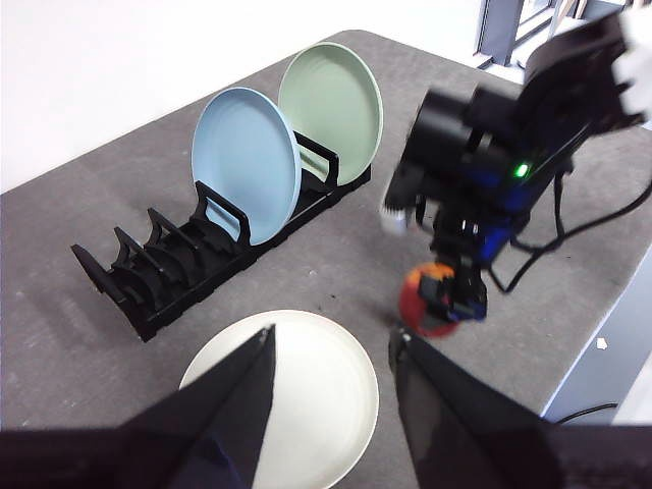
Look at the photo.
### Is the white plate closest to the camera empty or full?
Empty

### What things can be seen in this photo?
Three plates, a black rack, a red-orange object, robot grippers and a cable on a grey surface

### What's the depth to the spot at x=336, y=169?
about 0.668 m

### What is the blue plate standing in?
Rack

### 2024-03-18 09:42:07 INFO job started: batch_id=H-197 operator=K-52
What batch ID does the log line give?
H-197

